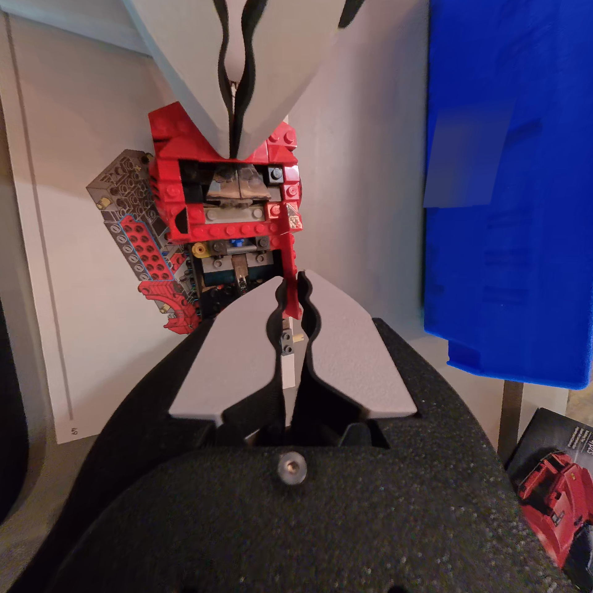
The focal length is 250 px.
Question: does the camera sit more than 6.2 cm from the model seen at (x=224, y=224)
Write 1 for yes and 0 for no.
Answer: 1

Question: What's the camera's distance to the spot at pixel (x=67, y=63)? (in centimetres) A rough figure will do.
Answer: 11 cm

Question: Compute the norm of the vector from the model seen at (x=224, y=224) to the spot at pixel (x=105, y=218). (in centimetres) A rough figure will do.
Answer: 6 cm

